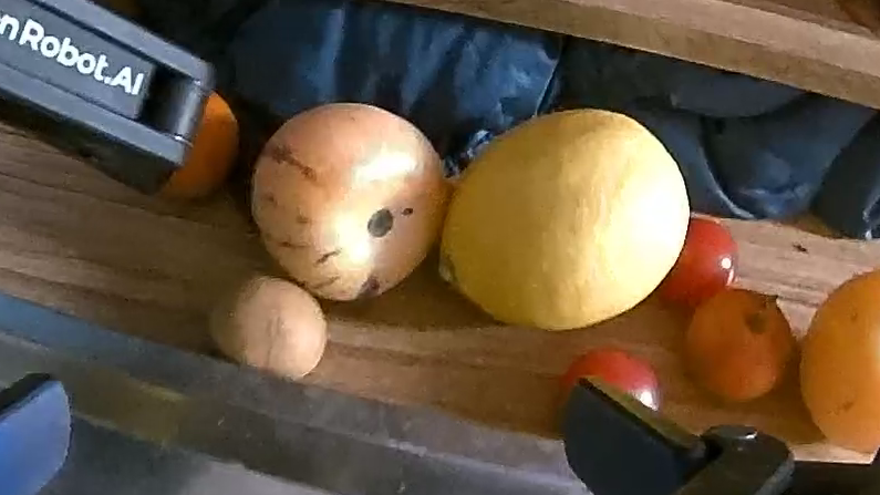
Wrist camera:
Operator: Should a gripper that must stay clear of the pale streaked fruit @ (349, 200) avoid moving right from the lemon, as seen by the camera?
Robot: no
Operator: If the pale streaked fruit @ (349, 200) tows the lemon behind it, which way is the pair heading in the image, right or left?
Robot: left
Operator: If a slot were cut just big enough for the lemon to pass through lying flat, could the walnut also pass through it?
Robot: yes
Operator: Picture a shutter sliding up over the image from the bottom. Which gets covered first: the walnut or the pale streaked fruit @ (349, 200)?
Robot: the walnut
Operator: After mirroring the image left-to-right, is the walnut on the right or left side?
Robot: right
